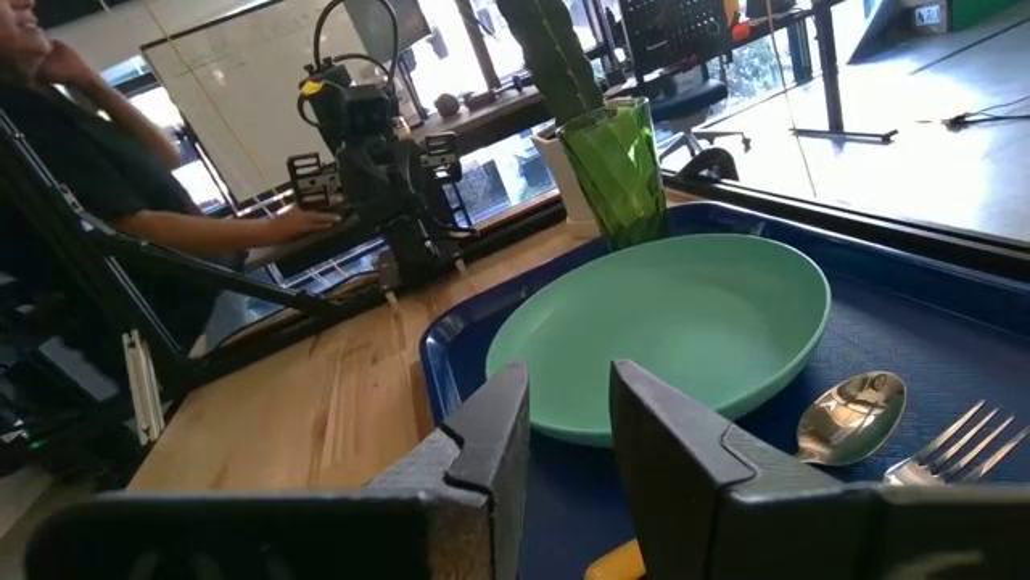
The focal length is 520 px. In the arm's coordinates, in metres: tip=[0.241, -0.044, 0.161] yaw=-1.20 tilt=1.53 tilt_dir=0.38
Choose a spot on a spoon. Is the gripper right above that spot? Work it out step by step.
Spoon: pixel (848, 421)
Spot straight below the gripper: below the picture
Error right in the picture ≈ 0.112 m
Error up in the picture ≈ 0.124 m
Picture right, in the arm's axes = (cos(yaw), sin(yaw)) = (cos(-1.20), sin(-1.20)) = (0.362, -0.932)
Picture up, in the arm's axes = (-sin(yaw), cos(yaw)) = (0.932, 0.362)
Move = error right × picture right + error up × picture up = 0.112 × (0.362, -0.932) + 0.124 × (0.932, 0.362) = (0.156, -0.059) m
Goal = tip + move = (0.241, -0.044) + (0.156, -0.059) = (0.397, -0.103) m
Length of the move = √(0.156² + (-0.059)²) = 0.167 m
Lined up (within 0.02 m)? 0.167 ≥ 0.02, so no
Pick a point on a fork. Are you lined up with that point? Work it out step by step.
Fork: pixel (921, 469)
Spot straight below the gripper: below the picture
Error right in the picture ≈ 0.135 m
Error up in the picture ≈ 0.106 m
Picture right, in the arm's axes = (cos(yaw), sin(yaw)) = (cos(-1.20), sin(-1.20)) = (0.362, -0.932)
Picture up, in the arm's axes = (-sin(yaw), cos(yaw)) = (0.932, 0.362)
Move = error right × picture right + error up × picture up = 0.135 × (0.362, -0.932) + 0.106 × (0.932, 0.362) = (0.148, -0.087) m
Goal = tip + move = (0.241, -0.044) + (0.148, -0.087) = (0.389, -0.131) m
Length of the move = √(0.148² + (-0.087)²) = 0.172 m
Lined up (within 0.02 m)? 0.172 ≥ 0.02, so no
